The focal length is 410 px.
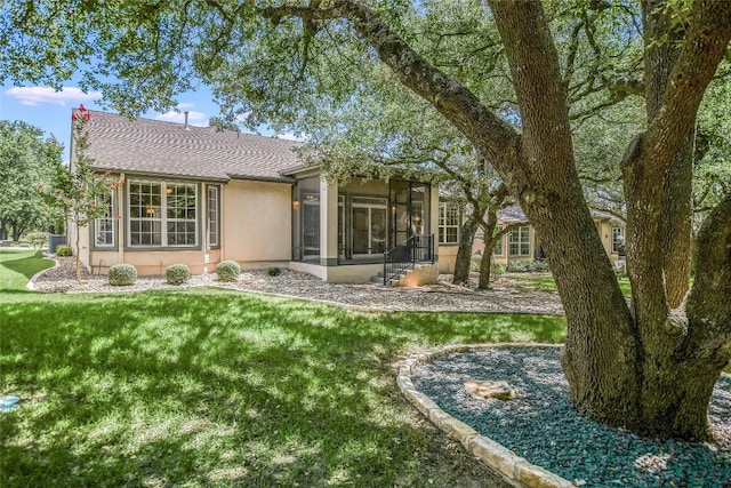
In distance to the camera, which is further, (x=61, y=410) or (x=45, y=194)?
(x=45, y=194)

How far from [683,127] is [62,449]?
16.0ft

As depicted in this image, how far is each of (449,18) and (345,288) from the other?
7286mm

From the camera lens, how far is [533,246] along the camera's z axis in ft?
75.6

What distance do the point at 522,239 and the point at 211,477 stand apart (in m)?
22.3

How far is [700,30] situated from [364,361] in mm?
4416

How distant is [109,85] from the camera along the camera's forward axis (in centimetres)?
702

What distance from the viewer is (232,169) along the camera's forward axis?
1473 centimetres

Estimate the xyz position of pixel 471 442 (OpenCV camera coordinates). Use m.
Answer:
(0.83, 1.56, 3.22)

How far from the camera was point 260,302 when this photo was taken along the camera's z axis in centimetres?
872

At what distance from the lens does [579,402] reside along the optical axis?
3.68m

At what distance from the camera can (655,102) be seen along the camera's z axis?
3.71 metres

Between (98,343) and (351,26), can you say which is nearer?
(98,343)

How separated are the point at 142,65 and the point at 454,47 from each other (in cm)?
589

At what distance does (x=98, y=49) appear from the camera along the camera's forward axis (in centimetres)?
660

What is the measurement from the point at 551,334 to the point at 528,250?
55.6ft

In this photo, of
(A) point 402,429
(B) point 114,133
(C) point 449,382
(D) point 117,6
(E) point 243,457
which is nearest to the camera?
(E) point 243,457

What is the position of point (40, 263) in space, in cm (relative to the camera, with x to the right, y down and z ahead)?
(-1303, 78, 1642)

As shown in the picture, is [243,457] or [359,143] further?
[359,143]

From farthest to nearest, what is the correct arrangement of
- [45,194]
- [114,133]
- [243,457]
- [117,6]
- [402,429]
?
[114,133] > [45,194] > [117,6] > [402,429] > [243,457]

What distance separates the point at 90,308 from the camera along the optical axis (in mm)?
7156

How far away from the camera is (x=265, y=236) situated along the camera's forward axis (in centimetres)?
1524

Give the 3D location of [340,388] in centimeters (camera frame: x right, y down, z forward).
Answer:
(-26, 151, 430)
